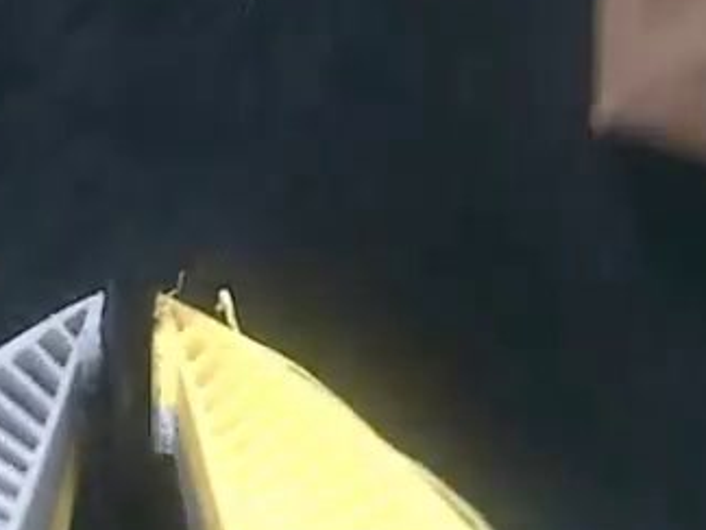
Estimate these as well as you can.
Measured in 3D, the distance from the spot at pixel (543,210) to the spot at pixel (290,260) is 5cm.
When the spot at pixel (637,522) and the spot at pixel (83,241) are compared by distance to the camera, the closer is the spot at pixel (83,241).
Looking at the spot at pixel (543,210) and the spot at pixel (118,179), what sits nearer the lens is the spot at pixel (118,179).
In this image, the depth of the spot at pixel (57,147) is roughly 16cm.
The estimated depth of the spot at pixel (290,260) from the camera is 17cm.
In camera coordinates, the spot at pixel (661,404) has a depth of 19cm.
